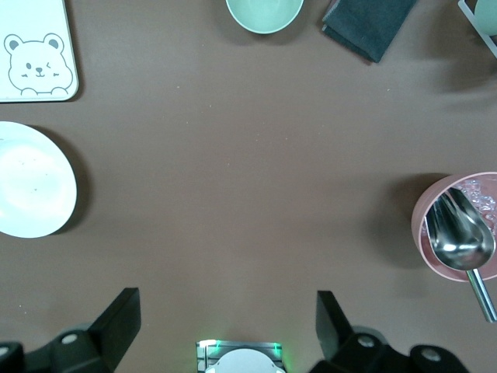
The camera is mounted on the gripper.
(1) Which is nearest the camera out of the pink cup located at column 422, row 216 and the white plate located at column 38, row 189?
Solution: That would be the pink cup.
